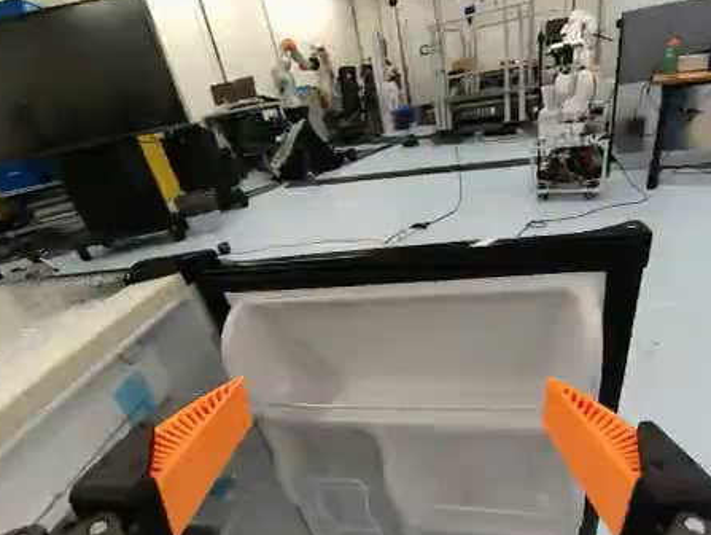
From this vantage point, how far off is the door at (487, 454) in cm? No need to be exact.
39 cm
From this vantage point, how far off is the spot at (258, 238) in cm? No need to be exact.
339 cm
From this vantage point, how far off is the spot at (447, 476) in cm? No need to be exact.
42 cm
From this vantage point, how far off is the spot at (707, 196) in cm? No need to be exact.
229 cm
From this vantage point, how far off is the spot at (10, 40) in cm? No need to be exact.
323 cm
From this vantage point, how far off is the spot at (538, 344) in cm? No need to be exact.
34 cm
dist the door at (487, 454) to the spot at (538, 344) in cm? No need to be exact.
15 cm
